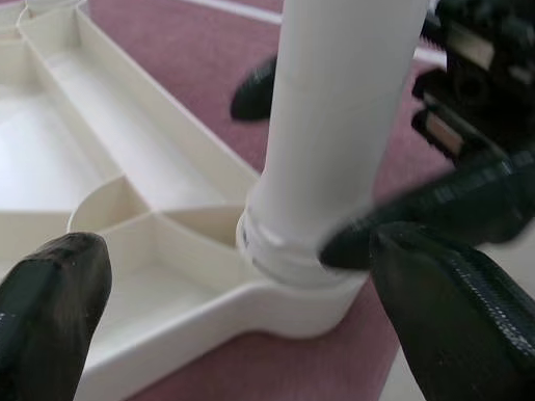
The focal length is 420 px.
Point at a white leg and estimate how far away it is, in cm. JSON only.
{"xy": [355, 3], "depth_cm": 10.5}
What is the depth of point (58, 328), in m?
0.069
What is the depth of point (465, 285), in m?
0.067
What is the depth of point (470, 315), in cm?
6.4
